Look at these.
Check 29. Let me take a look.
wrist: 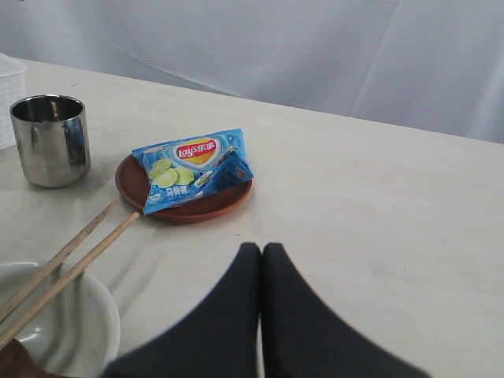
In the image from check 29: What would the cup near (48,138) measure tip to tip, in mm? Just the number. 99
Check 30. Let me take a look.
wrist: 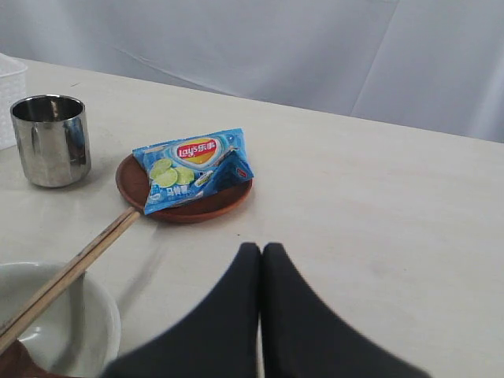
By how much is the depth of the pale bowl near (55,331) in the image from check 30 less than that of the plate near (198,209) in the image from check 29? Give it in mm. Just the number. 139
